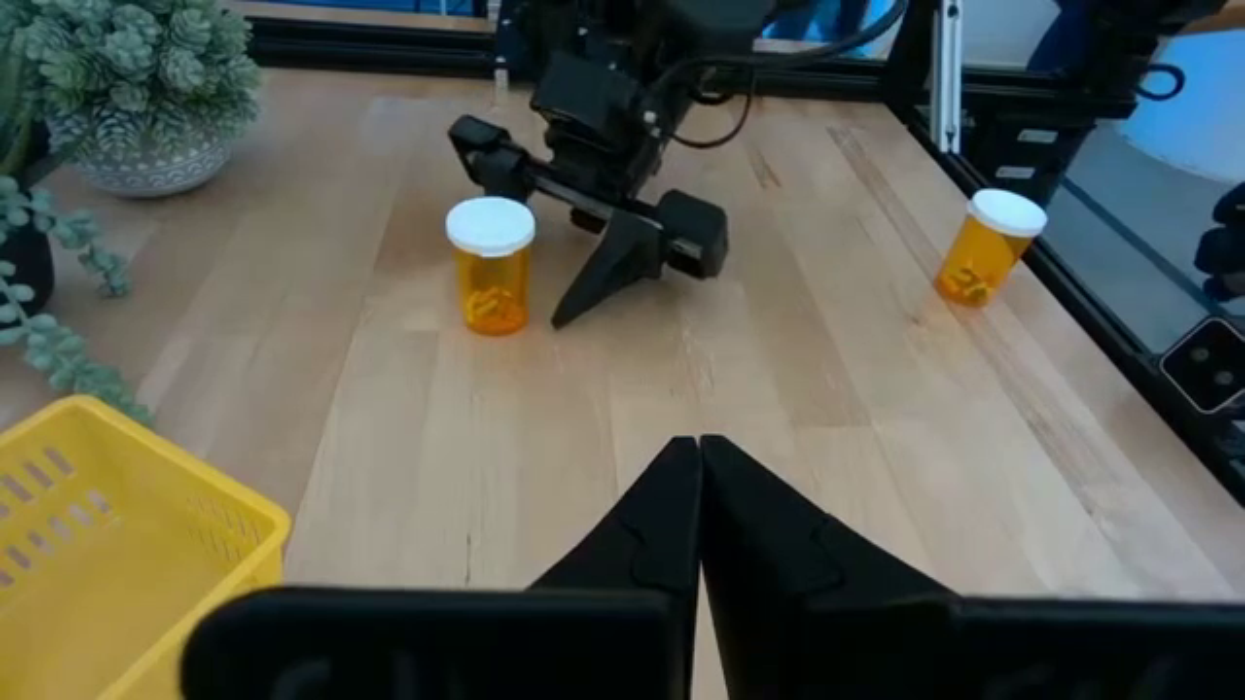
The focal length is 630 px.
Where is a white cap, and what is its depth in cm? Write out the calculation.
Position in the image: (491, 222)
Edges: (446, 227), (533, 227)
Size in the image = 533 - 446 = 87 px
True size: about 4.4 cm
Distance from the camera = focal length * true size / size in the image = 630 * 4.4 / 87 = 31.9 cm
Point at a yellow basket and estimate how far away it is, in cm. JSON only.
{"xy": [141, 537], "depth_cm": 25.2}
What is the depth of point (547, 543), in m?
0.272
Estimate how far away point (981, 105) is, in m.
0.690
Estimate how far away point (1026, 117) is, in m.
0.695
